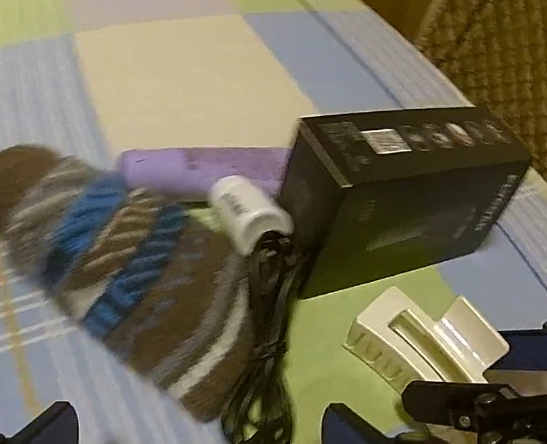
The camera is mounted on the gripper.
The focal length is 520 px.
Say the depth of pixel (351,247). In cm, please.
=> 23.6 cm
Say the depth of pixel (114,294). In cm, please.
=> 19.3 cm
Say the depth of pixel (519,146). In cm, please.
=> 25.4 cm
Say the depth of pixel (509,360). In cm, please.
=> 21.7 cm
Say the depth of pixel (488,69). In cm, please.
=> 81.7 cm
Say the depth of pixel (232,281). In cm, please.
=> 23.0 cm
